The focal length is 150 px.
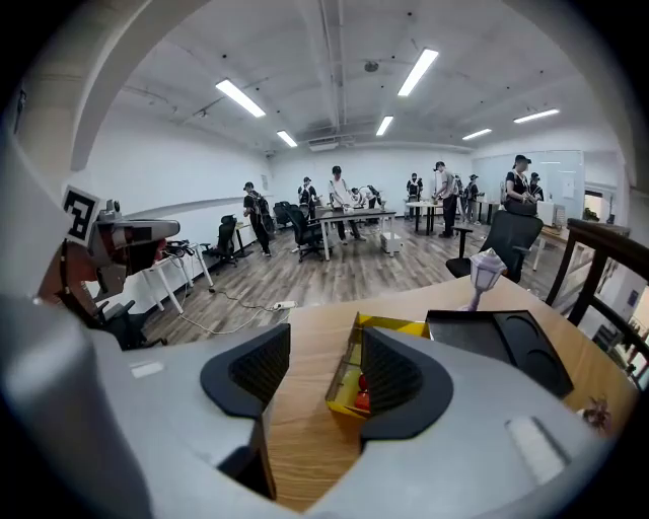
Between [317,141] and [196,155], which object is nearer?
[196,155]

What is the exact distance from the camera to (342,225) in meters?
3.410

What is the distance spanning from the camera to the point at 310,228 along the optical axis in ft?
8.679

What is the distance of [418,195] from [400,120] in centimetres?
267.5

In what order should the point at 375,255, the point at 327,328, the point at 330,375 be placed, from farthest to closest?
the point at 375,255 → the point at 327,328 → the point at 330,375

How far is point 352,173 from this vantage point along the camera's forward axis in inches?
209.43

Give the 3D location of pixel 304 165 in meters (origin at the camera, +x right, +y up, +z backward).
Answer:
(-0.674, 3.455, -5.439)

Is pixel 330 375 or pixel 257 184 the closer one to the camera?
pixel 330 375

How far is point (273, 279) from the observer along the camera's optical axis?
2385mm

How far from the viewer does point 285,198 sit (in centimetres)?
594.8

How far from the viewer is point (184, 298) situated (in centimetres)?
202.4

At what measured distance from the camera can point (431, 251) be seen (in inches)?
97.21

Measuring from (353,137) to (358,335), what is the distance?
236.27 inches

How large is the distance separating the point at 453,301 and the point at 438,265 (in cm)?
214.3

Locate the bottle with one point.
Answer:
(362, 396)

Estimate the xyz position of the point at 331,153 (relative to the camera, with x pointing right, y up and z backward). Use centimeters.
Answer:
(33.7, 381.6, -516.0)

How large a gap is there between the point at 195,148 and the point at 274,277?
131.89 inches

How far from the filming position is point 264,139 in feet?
13.785
